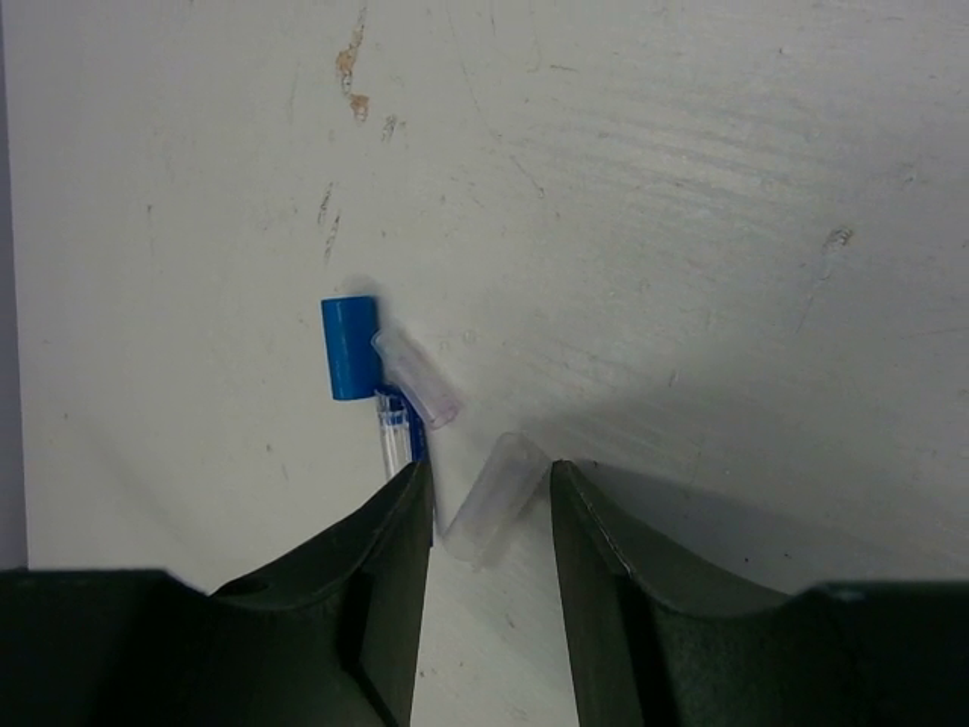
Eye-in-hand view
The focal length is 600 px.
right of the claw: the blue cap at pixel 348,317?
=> no
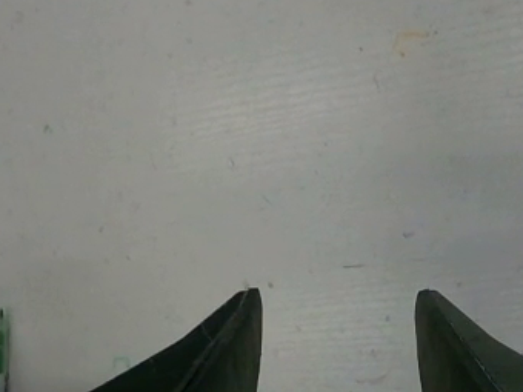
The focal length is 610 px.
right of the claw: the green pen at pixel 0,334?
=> no
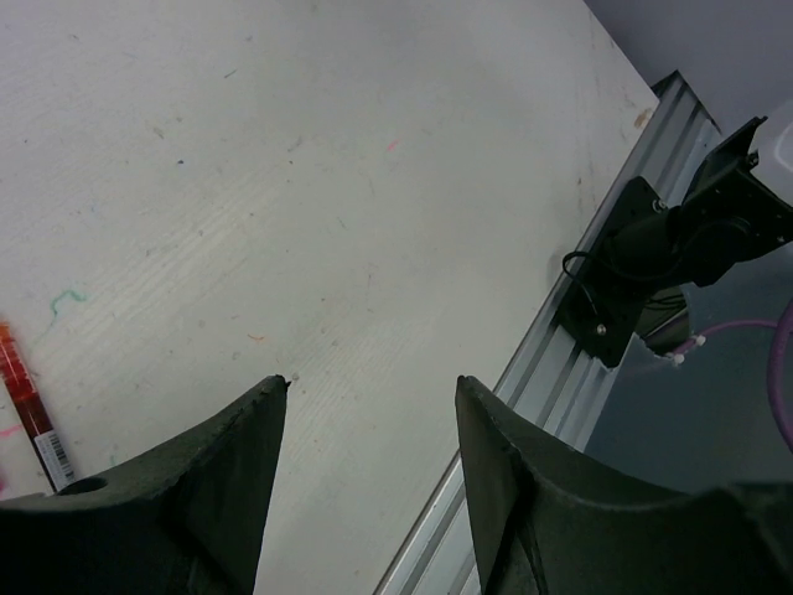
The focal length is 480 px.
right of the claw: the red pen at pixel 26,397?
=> no
